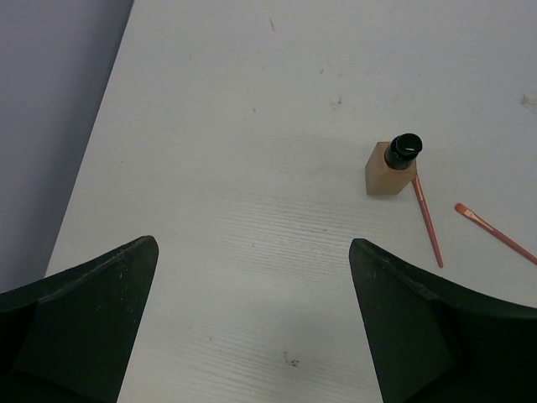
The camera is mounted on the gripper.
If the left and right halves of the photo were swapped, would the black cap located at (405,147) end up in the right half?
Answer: No.
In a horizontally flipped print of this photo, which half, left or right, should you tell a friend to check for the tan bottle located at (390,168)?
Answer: Left.
